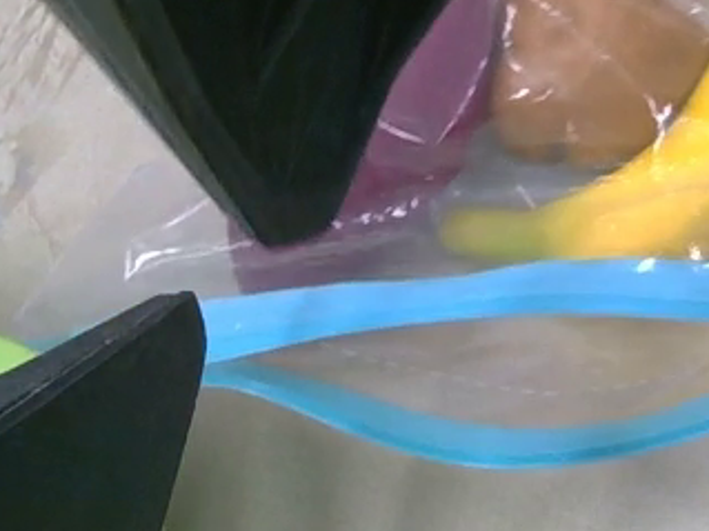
From where the picture was taken, the spot at pixel (18,287) is about 12.9 inches away.
Seen from the camera, the spot at pixel (114,143) lies further off than the spot at pixel (512,349) by about 2.6 inches.
Going straight from the spot at pixel (156,469) to the spot at pixel (18,287) covers 8.1 inches.
The image puts the spot at pixel (407,345) at a depth of 11.2 inches.
